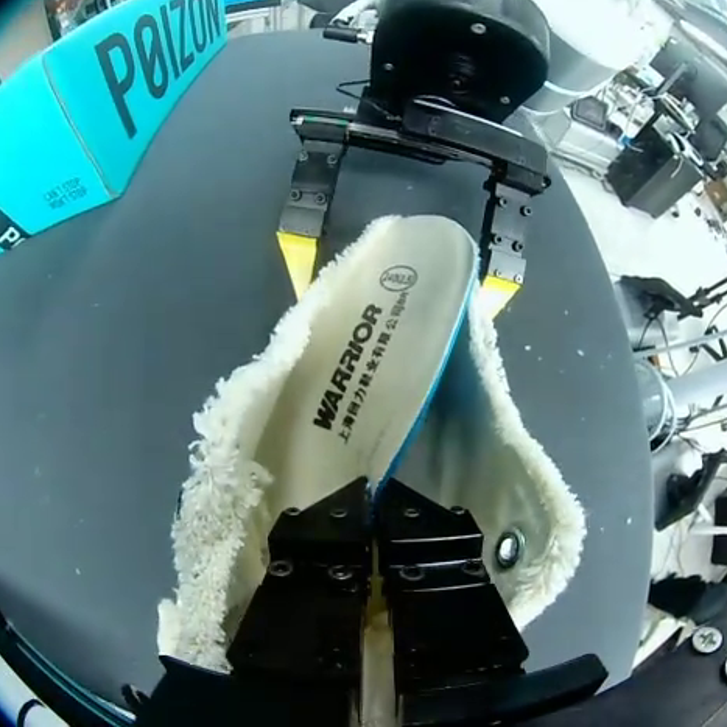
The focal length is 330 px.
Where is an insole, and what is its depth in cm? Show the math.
Position in the image: (358, 388)
Edge pixels: (307, 345), (430, 395)
Size in pixels = sqrt((430 - 307)^2 + (395 - 345)^2) = 133 px
True size: about 5.0 cm
Distance = focal length * true size / size in pixels = 330 * 5.0 / 133 = 12.4 cm
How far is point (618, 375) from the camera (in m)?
0.189
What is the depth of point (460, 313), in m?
0.116
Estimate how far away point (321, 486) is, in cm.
11.1
